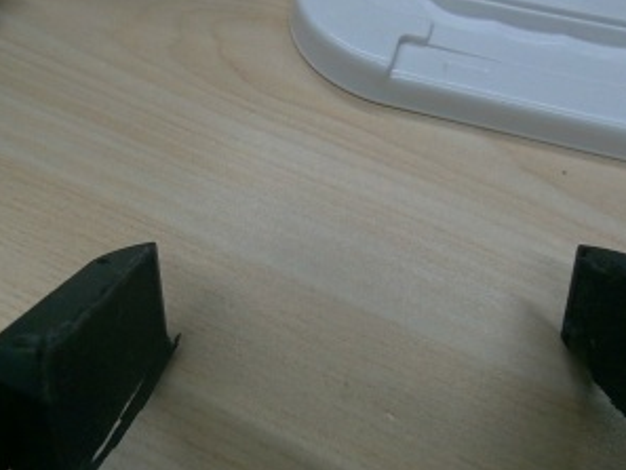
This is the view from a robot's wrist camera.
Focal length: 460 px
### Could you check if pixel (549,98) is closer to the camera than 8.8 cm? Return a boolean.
false

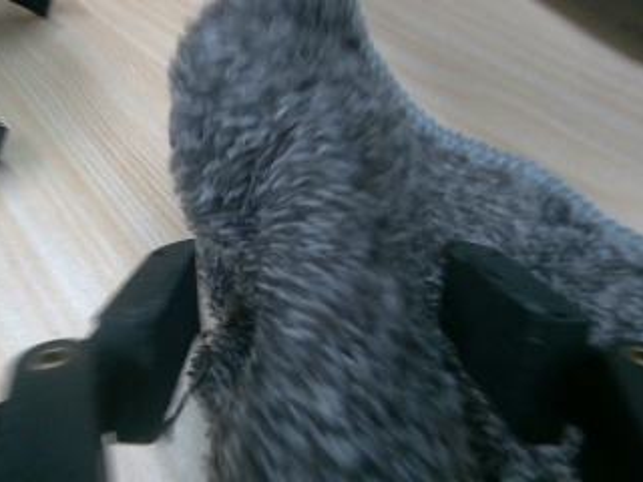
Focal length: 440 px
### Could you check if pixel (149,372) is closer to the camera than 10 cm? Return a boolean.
true

